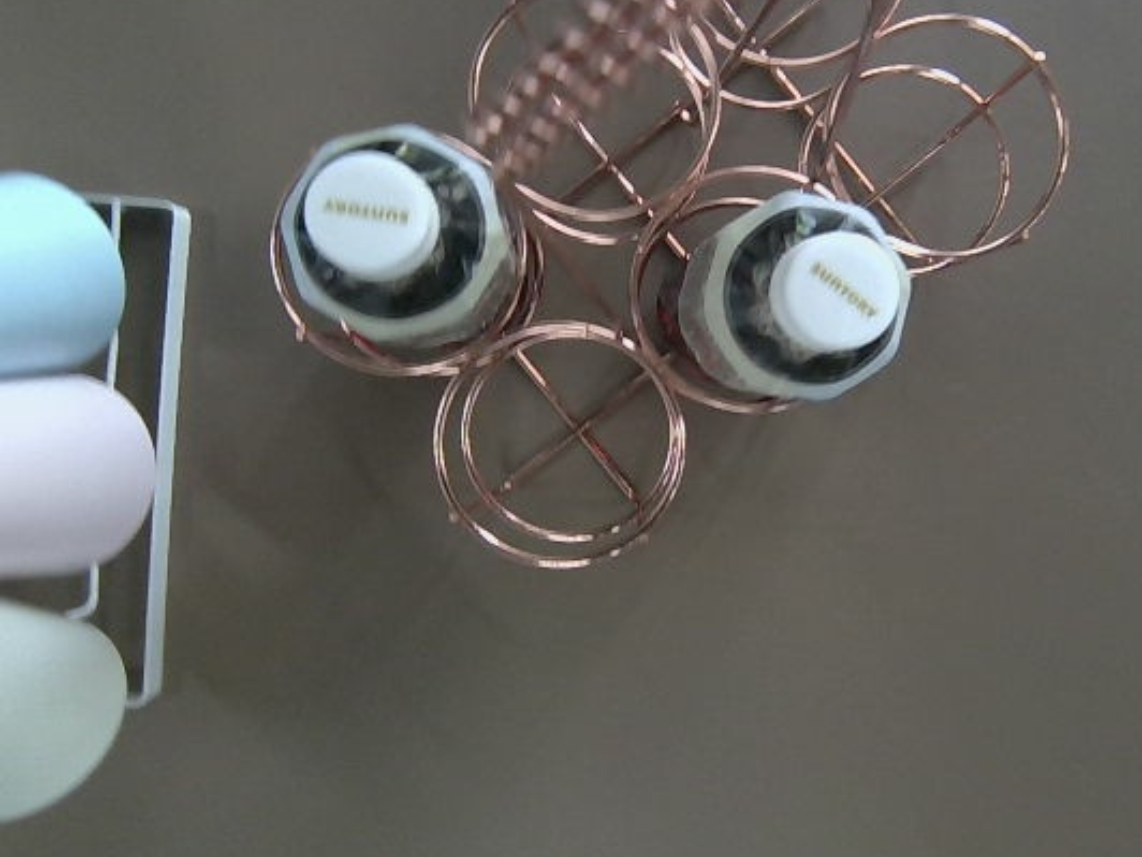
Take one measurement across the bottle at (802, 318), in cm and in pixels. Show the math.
Physical size ≈ 6.0 cm
Edges: (741, 218), (846, 390)
Size in the image = √((846 - 741)² + (390 - 218)²) = 202 px
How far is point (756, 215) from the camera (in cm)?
28.9
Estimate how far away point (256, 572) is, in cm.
40.8
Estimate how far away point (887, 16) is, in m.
0.415
